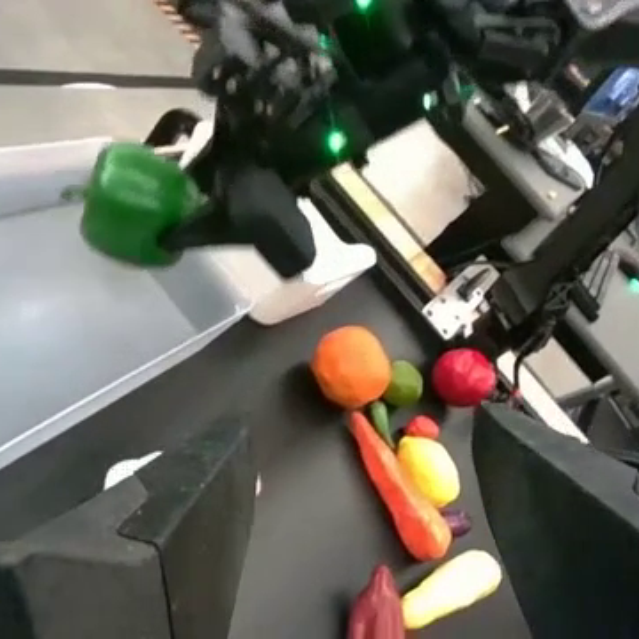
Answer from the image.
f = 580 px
- Suppose a sheet of paper hides the photo's left half. Would most of the green pepper at (142, 196) be hidden?
- Yes
- Taking x to grow rightward, would the offset dx = x_centre - x_object for the green pepper at (142, 196) be positive or negative?
- Positive
